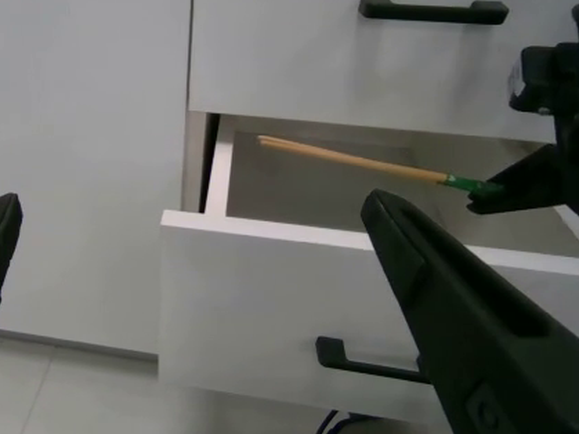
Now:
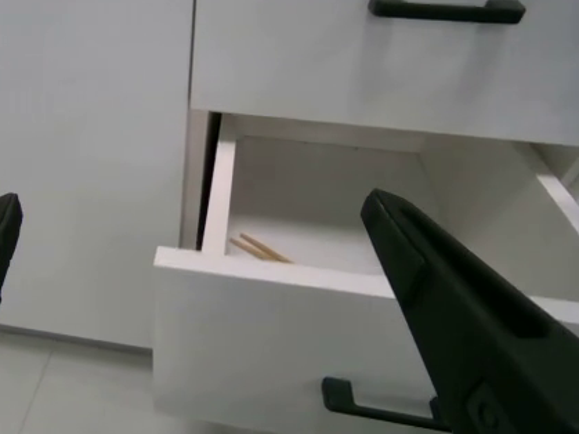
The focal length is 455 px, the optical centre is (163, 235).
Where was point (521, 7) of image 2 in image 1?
[505, 8]
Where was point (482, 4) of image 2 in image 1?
[468, 6]
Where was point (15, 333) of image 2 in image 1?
[15, 339]
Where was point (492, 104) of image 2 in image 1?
[480, 102]
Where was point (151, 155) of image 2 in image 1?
[151, 156]
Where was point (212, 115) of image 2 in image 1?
[210, 116]
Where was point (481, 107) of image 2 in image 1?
[470, 105]
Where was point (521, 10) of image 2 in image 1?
[505, 11]
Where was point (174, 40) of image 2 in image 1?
[173, 43]
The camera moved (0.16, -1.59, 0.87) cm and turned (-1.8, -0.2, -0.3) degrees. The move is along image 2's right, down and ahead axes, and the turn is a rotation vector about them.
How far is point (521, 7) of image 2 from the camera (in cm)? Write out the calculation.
Match in image 1: (505, 8)
Lens distortion: small
With the camera's turn undone = (505, 8) rotated by (1.8, 0.2, 0.3) degrees = (514, -9)
Disparity in y = -9 − 7 = -16 px
Pixels from centre = -9 − 235 = -244 px
Depth = (focal length × move down − pixels from centre × move ahead) ÷ disparity = (455 × (-1.59) − (-244) × 0.87) ÷ (-16) = (-723.45 − (-212.28)) ÷ (-16) = -511.17 ÷ (-16) = 31.9 cm
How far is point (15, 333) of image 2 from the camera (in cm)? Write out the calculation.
Match in image 1: (15, 339)
Lens distortion: small
With the camera's turn undone = (15, 339) rotated by (1.8, 0.2, 0.3) degrees = (17, 323)
Disparity in y = 323 − 333 = -10 px
Pixels from centre = 323 − 235 = 88 px
Depth = (focal length × move down − pixels from centre × move ahead) ÷ disparity = (455 × (-1.59) − 88 × 0.87) ÷ (-10) = (-723.45 − 76.56) ÷ (-10) = -800.01 ÷ (-10) = 80.0 cm
